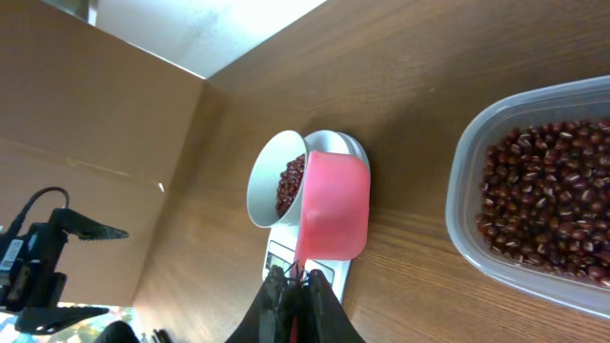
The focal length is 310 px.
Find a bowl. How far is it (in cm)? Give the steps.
Position in the image: (287, 147)
Opposite edges: (270, 226), (283, 132)
Apparent span = √((283 - 270)² + (226 - 132)²) = 95 px
Actual span ≈ 11.7 cm
Depth = focal length × actual span / apparent span = 310 × 11.7 / 95 = 38.2 cm
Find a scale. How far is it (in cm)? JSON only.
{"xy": [327, 141], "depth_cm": 38.4}
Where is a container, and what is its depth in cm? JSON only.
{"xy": [575, 100], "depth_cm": 17.4}
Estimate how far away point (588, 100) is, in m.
0.17
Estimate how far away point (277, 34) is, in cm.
72.9
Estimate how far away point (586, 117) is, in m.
0.18
